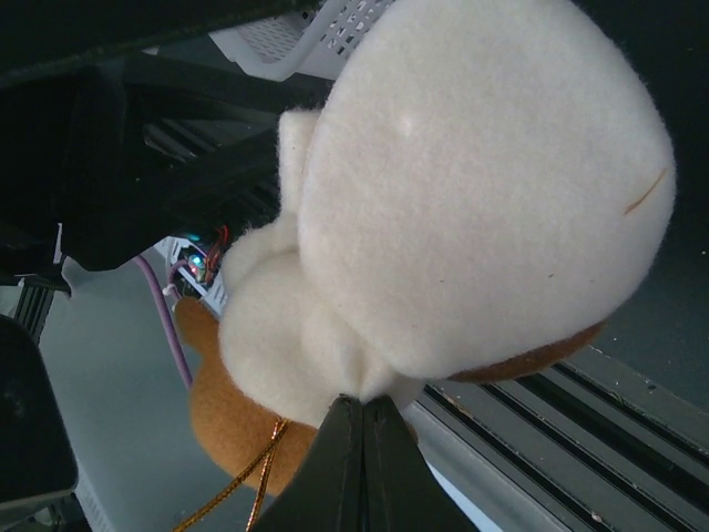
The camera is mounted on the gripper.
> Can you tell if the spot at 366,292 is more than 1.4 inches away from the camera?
yes
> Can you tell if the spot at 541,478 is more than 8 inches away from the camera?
yes
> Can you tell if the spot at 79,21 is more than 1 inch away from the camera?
yes
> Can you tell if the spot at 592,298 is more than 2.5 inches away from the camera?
yes
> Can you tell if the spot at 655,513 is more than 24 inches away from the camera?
no
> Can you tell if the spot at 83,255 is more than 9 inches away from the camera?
no
